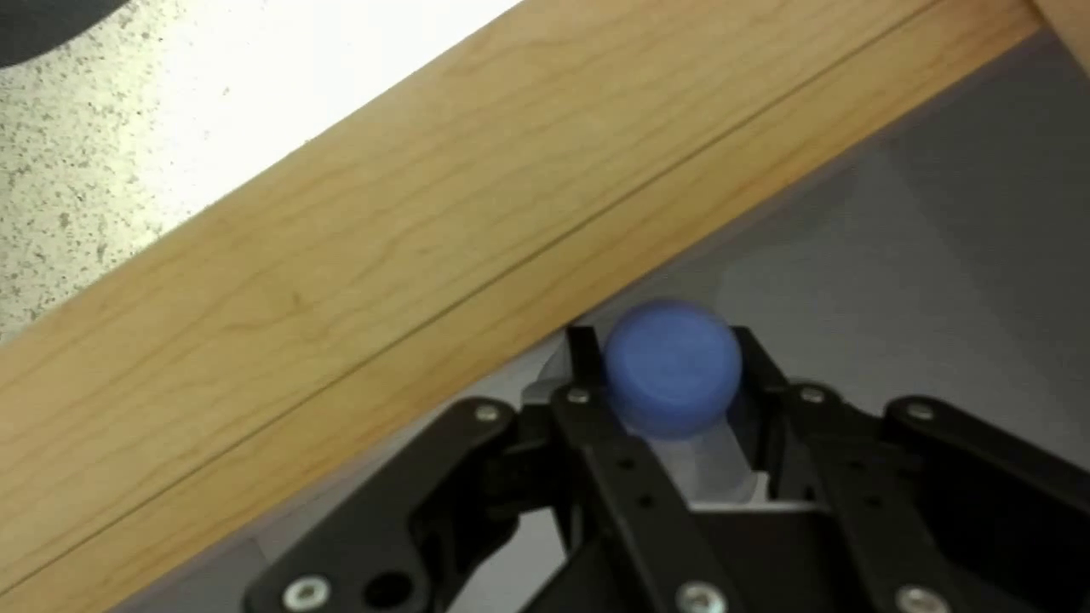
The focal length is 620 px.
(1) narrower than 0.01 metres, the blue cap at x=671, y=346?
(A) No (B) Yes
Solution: (A) No
